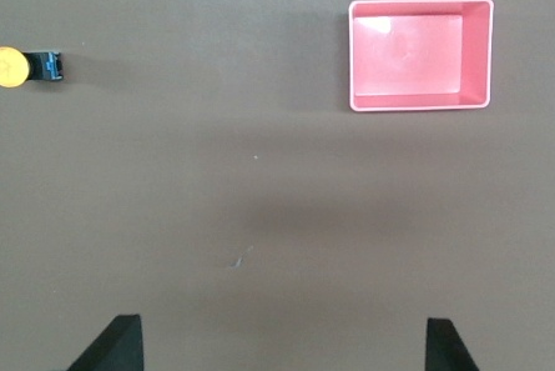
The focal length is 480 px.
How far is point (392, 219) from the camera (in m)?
0.589
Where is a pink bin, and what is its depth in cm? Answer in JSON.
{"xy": [419, 51], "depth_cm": 54.9}
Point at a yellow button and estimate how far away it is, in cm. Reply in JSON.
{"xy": [6, 64], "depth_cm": 46.3}
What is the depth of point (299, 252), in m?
0.593
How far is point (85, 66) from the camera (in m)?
0.540
